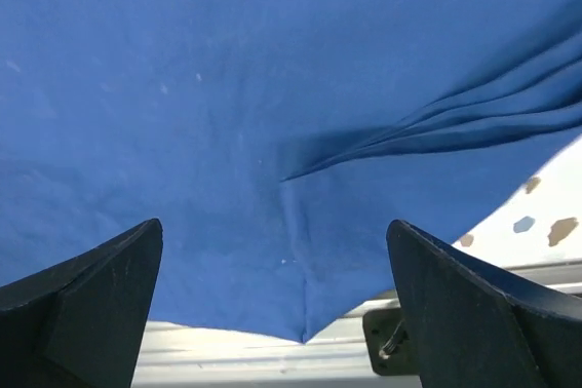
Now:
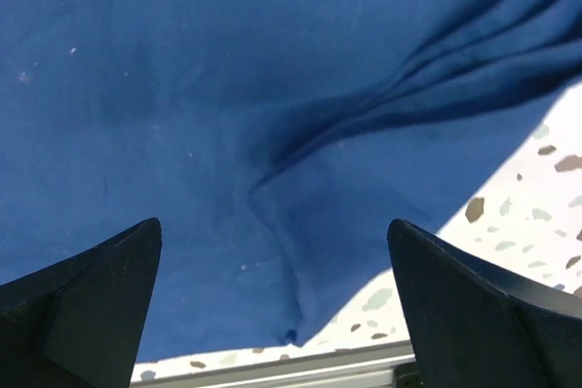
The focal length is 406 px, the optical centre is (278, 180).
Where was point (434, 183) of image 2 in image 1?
[333, 83]
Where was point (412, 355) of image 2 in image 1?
[379, 302]
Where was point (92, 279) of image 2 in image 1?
on the gripper
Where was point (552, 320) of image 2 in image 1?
on the gripper
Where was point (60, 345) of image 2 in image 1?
on the gripper
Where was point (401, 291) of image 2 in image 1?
on the gripper
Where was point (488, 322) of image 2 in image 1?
on the gripper
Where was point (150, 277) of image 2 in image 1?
on the gripper
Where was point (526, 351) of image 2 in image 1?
on the gripper
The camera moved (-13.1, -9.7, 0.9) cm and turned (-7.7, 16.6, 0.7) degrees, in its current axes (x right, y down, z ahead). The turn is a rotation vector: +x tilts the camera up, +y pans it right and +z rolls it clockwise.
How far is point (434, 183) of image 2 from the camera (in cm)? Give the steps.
Same point in image 1: (333, 83)
Lens distortion: small
Without the rotation = (333, 83) rotated by (7.7, -16.6, -0.7) degrees = (213, 22)
Disparity in x = 213 - 434 = -221 px
Pixels from centre = 213 - 278 = -65 px
Depth = (focal length * move right - pixels from centre * move ahead) / disparity = (406 * (-13.1) - (-65) * 0.9) / (-221) = (-5318.6 - (-58.5)) / (-221) = -5260.1 / (-221) = 23.8 cm
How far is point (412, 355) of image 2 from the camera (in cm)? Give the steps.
Same point in image 1: (379, 302)
Lens distortion: small
Without the rotation = (379, 302) rotated by (7.7, -16.6, -0.7) degrees = (259, 241)
Disparity in x = 259 - 412 = -153 px
Pixels from centre = 259 - 278 = -19 px
Depth = (focal length * move right - pixels from centre * move ahead) / disparity = (406 * (-13.1) - (-19) * 0.9) / (-153) = (-5318.6 - (-17.1)) / (-153) = -5301.5 / (-153) = 34.7 cm
